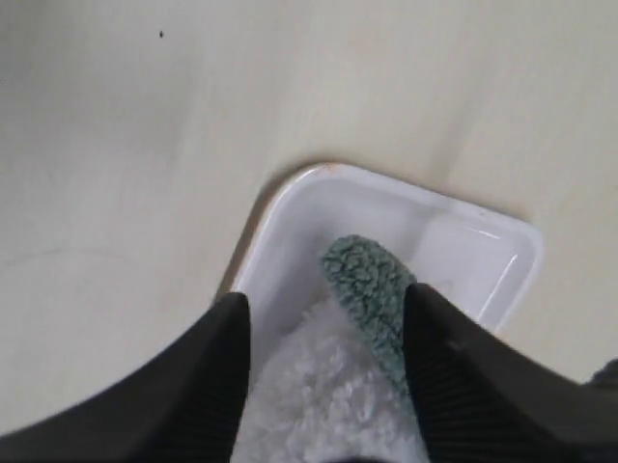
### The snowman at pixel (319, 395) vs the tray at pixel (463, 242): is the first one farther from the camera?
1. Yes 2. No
2. No

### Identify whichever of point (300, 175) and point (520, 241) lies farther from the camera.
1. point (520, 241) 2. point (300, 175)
1. point (520, 241)

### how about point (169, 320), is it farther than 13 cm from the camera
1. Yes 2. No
1. Yes

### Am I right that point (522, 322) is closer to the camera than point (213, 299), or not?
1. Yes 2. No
2. No

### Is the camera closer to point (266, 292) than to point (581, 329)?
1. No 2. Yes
2. Yes

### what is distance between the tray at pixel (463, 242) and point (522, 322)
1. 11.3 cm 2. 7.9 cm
1. 11.3 cm

